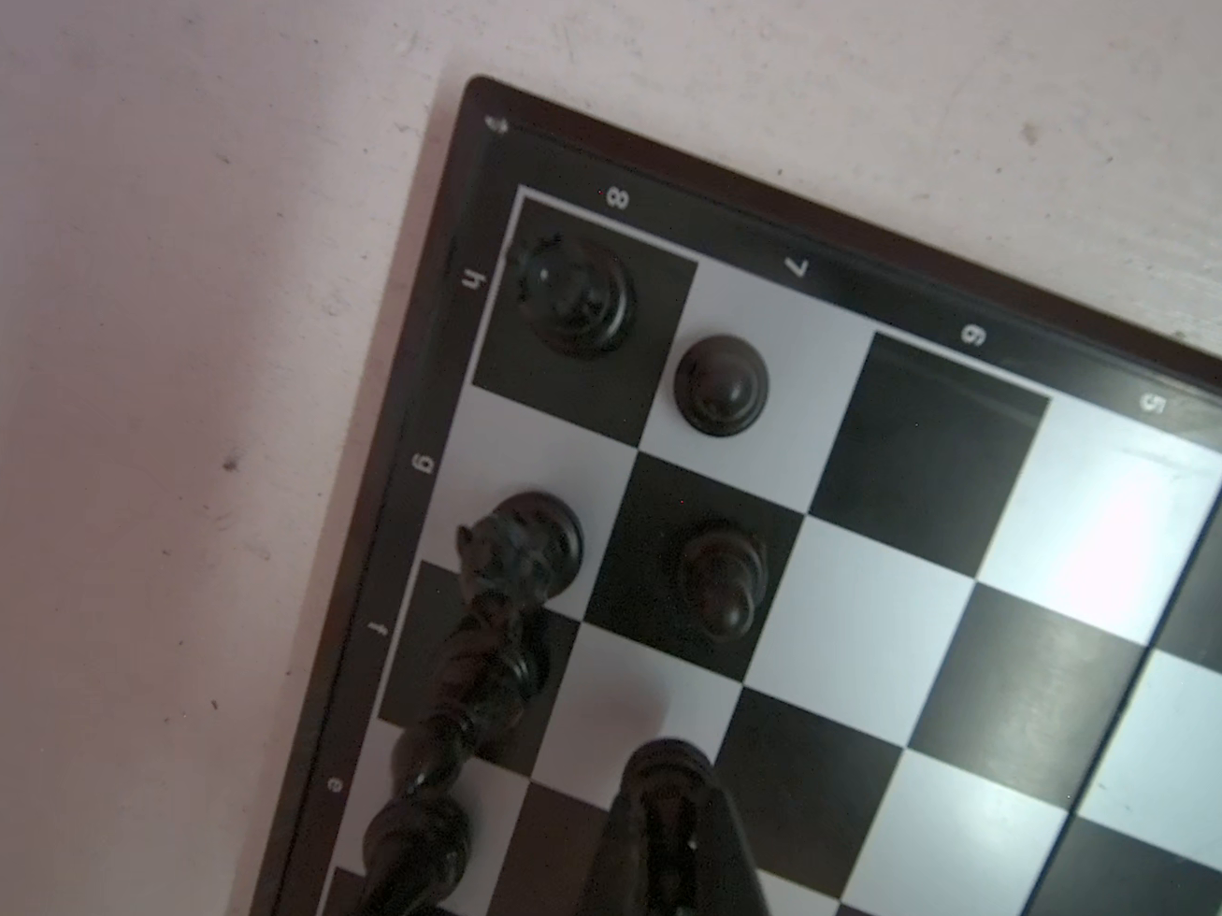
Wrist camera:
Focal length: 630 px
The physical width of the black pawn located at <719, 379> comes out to 0.6 inches.
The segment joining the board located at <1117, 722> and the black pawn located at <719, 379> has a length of 3.6 inches.
